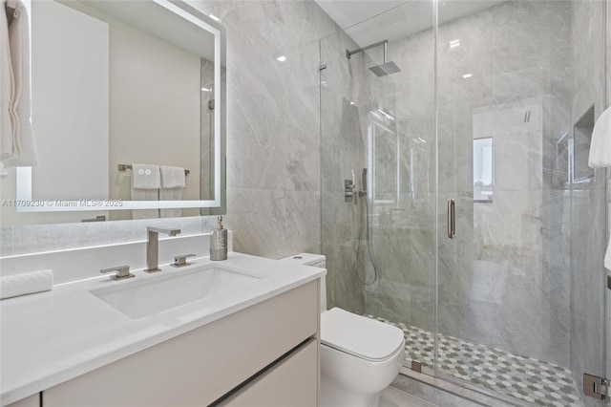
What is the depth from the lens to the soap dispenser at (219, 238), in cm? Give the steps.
Edge pixels: (218, 216), (218, 261)
Physical size across the view ~ 19.0 cm
Size in pixels = 261 - 216 = 45 px
Focal length ~ 290 px
Distance = focal length * physical size / size in pixels = 290 * 19.0 / 45 = 122.4 cm
